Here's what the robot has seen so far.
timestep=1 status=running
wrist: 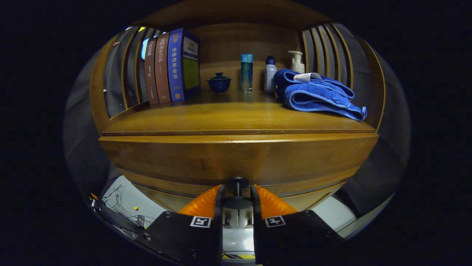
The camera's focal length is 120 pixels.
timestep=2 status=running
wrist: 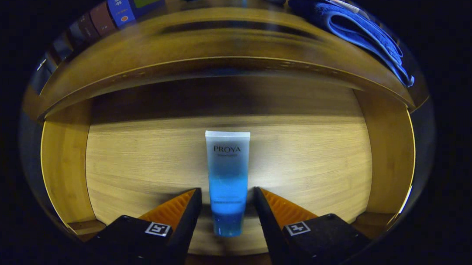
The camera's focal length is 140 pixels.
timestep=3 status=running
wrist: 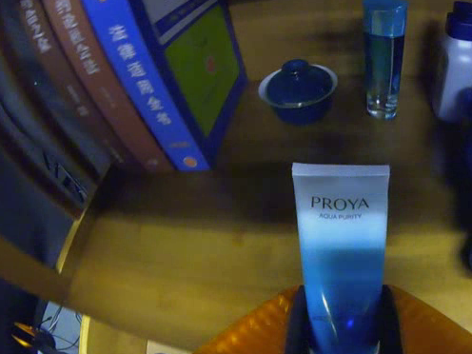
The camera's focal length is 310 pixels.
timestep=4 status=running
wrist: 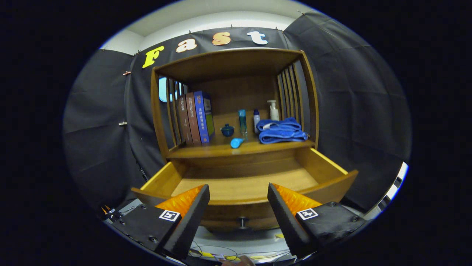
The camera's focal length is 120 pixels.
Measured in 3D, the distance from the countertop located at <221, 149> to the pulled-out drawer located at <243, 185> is 16.0 centimeters.
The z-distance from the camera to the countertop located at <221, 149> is 41.9 centimeters.
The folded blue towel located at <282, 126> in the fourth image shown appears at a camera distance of 41.8 centimeters.
